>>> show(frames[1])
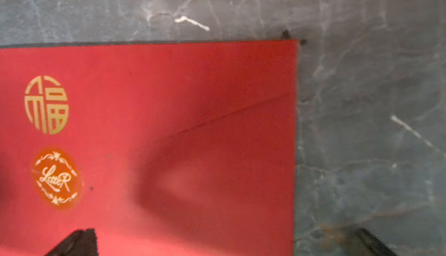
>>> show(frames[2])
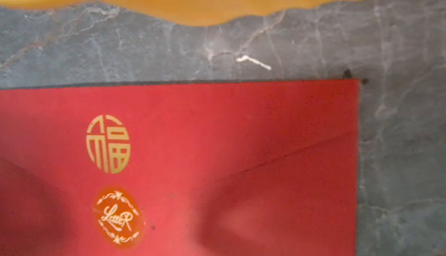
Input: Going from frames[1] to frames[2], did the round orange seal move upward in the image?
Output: no
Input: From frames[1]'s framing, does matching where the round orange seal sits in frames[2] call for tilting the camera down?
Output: no
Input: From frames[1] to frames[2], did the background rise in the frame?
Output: no
